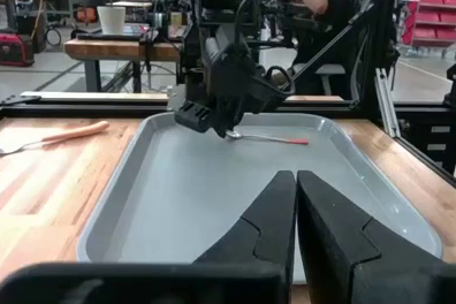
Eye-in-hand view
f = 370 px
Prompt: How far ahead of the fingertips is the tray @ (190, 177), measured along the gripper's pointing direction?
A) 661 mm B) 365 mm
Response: B) 365 mm

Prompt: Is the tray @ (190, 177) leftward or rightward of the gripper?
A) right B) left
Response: B) left

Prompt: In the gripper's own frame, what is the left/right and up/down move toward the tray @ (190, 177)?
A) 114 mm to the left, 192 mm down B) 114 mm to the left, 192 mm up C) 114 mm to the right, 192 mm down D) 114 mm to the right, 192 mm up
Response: A) 114 mm to the left, 192 mm down

